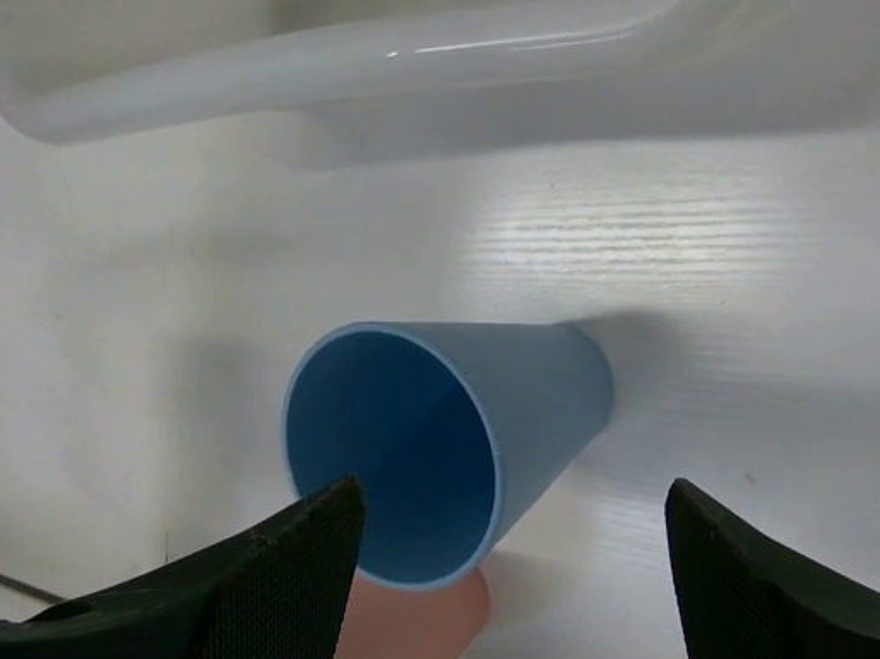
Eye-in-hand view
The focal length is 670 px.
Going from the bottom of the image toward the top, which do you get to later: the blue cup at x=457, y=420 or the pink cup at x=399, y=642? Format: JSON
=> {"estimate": "the blue cup"}
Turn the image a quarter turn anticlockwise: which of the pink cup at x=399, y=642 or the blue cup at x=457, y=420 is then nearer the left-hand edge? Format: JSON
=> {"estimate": "the blue cup"}
